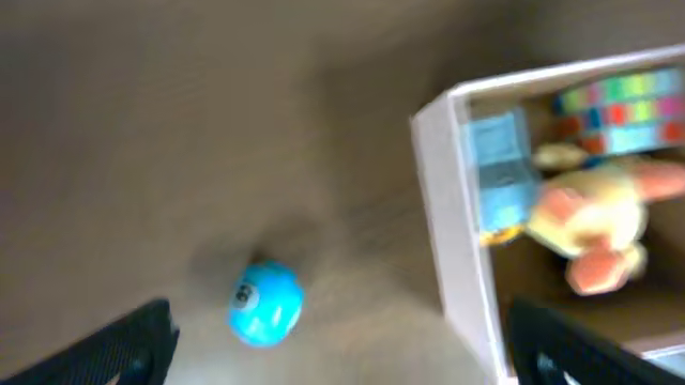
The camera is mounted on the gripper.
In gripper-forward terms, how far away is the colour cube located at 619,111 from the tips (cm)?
19 centimetres.
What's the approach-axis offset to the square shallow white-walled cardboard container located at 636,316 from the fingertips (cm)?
12 centimetres.
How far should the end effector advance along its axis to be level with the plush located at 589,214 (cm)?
13 centimetres.
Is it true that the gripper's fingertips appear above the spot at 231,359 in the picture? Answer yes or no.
Yes.
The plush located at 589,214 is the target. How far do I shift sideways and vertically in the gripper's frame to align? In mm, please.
165 millimetres right / 43 millimetres down.
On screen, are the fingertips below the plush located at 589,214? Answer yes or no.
Yes.
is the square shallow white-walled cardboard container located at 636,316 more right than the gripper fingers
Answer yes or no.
Yes.
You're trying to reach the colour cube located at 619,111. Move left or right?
Right.
